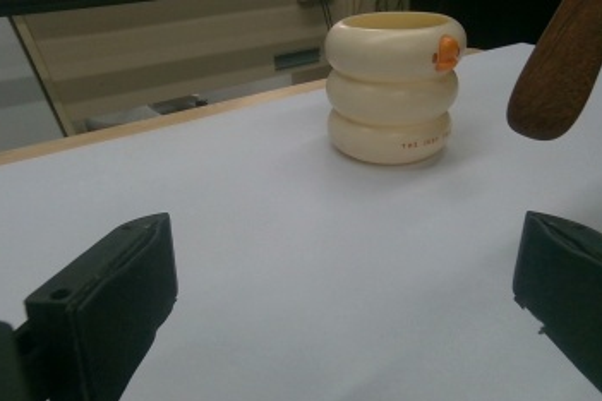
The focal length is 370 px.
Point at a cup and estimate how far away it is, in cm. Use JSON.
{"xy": [393, 50], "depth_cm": 24.4}
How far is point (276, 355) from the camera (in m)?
0.165
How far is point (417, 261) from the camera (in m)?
0.208
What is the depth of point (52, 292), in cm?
5.9
